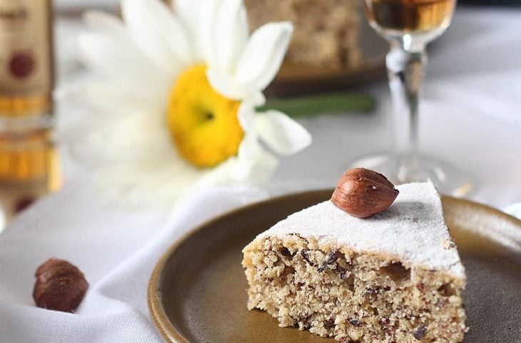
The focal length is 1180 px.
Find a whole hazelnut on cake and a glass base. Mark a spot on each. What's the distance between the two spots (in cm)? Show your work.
Whole hazelnut on cake: pixel (363, 193), depth ≈ 35.4 cm
Glass base: pixel (420, 172), depth ≈ 47.2 cm
Offset across the image ≈ 3.3 cm
Depth offset = 47.2 − 35.4 = 11.8 cm
Straight-line distance = √(offset across the image² + depth offset²) = √(3.3² + 11.8²) = 12.3 cm
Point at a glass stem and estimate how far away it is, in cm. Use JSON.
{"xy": [405, 106], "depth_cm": 47.3}
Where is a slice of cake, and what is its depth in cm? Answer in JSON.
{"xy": [362, 273], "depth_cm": 34.7}
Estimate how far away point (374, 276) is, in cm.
34.5
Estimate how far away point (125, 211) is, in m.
0.45
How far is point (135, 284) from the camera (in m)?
0.39
